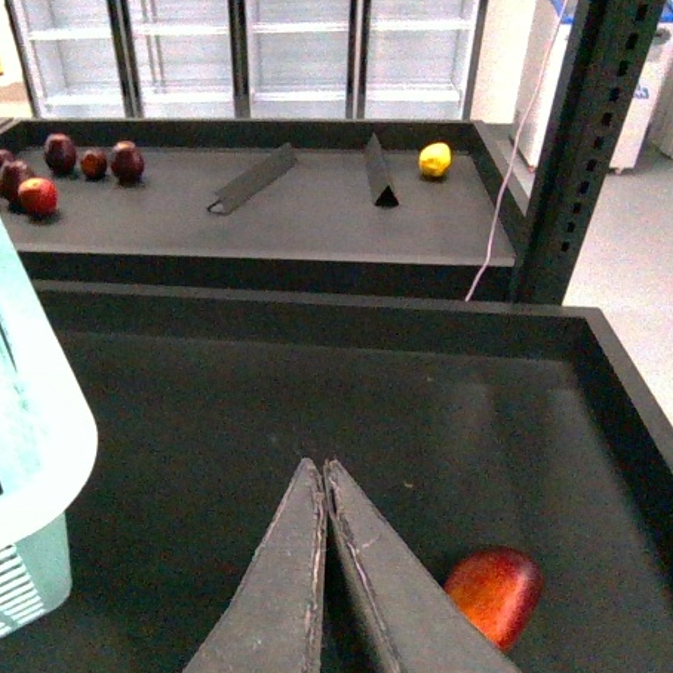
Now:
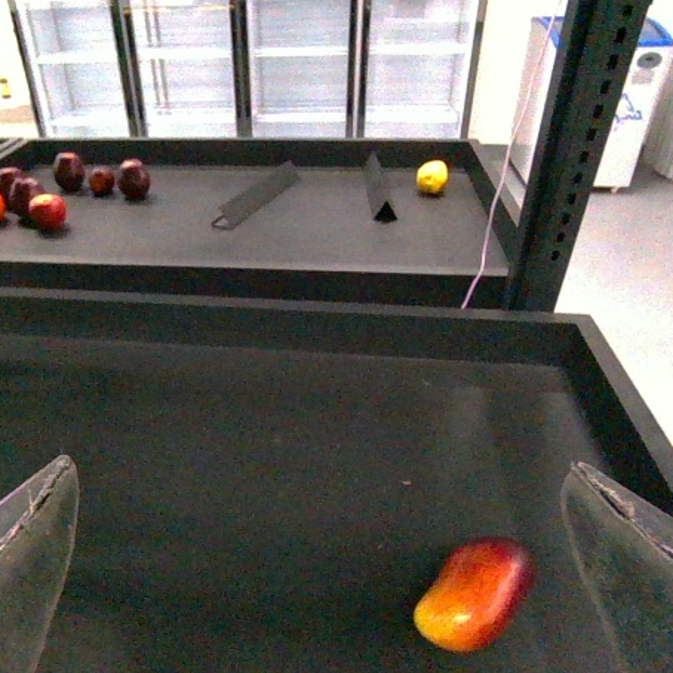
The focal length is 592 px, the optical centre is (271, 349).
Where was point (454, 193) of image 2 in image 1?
[457, 176]
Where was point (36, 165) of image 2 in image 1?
[27, 147]
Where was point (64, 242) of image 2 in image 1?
[55, 229]
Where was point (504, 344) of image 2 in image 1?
[510, 338]
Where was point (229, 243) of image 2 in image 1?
[225, 230]
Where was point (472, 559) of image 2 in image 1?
[478, 573]
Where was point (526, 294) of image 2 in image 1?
[534, 285]
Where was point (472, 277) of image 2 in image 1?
[477, 268]
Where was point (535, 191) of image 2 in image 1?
[545, 178]
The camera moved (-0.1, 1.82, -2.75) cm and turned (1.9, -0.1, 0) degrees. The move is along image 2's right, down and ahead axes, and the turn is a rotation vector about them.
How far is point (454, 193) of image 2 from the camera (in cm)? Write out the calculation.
In image 1: (457, 176)
Lens distortion: small
Without the rotation = (457, 176) rotated by (-1.9, 0.1, 0) degrees = (456, 197)
Shift in y = 197 - 193 = 4 px, too small to triangulate
Depth ≈ 131.9 cm
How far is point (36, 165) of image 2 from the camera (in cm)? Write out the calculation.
In image 1: (27, 147)
Lens distortion: small
Without the rotation = (27, 147) rotated by (-1.9, 0.1, 0) degrees = (31, 169)
Shift in x = 31 - 36 = -5 px, too small to triangulate
Depth ≈ 156.4 cm
